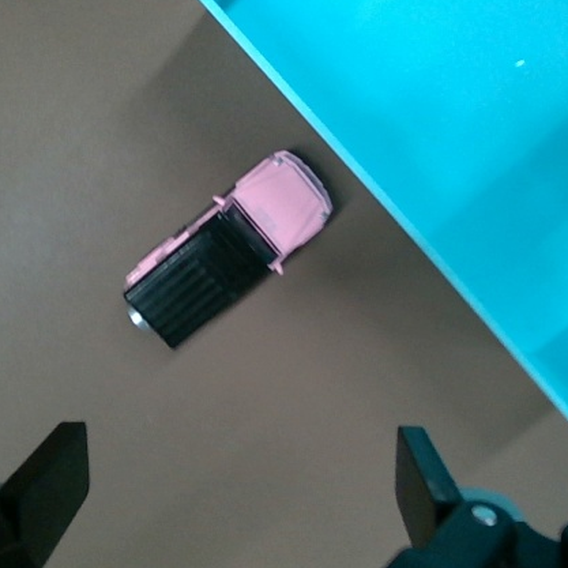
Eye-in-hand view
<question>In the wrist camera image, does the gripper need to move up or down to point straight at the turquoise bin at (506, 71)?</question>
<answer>Direction: up.</answer>
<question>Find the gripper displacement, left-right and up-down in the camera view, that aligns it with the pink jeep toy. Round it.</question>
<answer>Shift 3 cm to the left and 3 cm up.</answer>
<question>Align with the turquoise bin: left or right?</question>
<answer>Confirmed: right.</answer>
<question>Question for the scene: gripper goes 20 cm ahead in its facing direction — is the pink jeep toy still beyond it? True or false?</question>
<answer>false</answer>
